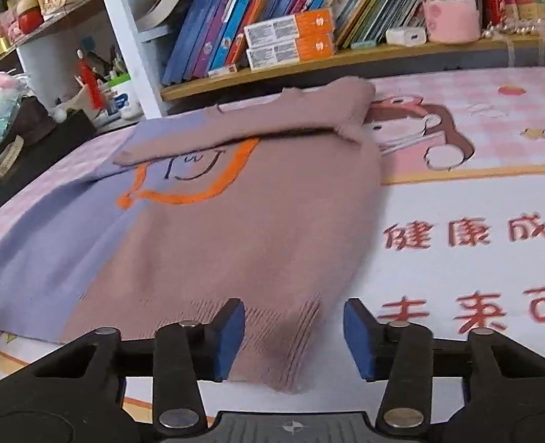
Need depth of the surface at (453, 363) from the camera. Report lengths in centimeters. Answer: Roughly 7.8 centimeters
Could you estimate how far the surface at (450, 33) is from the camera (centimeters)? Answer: Roughly 46.8 centimeters
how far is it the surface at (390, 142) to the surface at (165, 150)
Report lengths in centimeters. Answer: Roughly 25.4 centimeters
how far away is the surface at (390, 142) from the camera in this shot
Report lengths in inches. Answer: Roughly 13.0 inches
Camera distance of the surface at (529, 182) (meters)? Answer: Roughly 0.222 meters
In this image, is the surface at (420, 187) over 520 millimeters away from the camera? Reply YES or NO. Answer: NO
